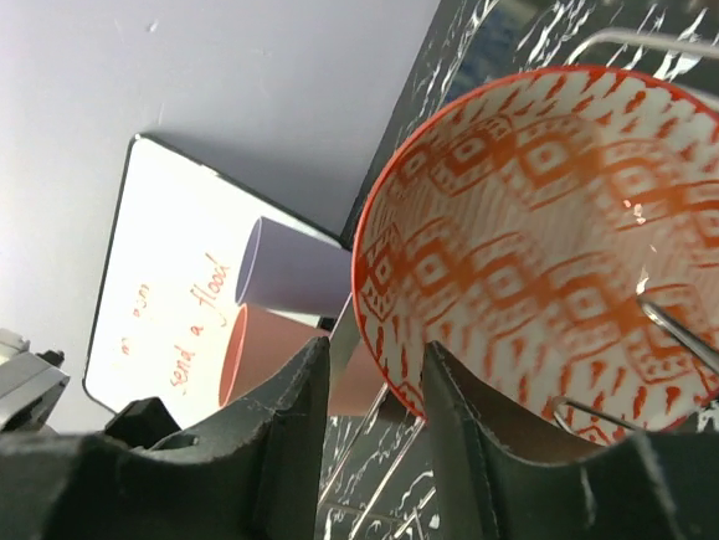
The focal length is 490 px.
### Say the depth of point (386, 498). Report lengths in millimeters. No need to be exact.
363mm

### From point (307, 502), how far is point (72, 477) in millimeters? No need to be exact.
85mm

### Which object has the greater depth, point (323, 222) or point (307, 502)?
point (323, 222)

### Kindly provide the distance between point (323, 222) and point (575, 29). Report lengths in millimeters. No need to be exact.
407mm

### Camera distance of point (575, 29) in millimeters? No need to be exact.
299mm

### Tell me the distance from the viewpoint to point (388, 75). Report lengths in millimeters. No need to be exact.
579mm

